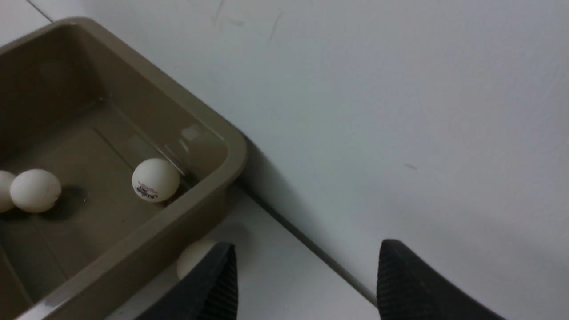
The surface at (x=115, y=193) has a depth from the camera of 39 cm.
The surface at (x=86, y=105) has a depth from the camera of 47 cm.
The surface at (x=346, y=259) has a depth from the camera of 31 cm.
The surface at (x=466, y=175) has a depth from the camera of 15 cm.
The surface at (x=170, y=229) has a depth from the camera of 26 cm.
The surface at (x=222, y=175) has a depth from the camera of 28 cm.
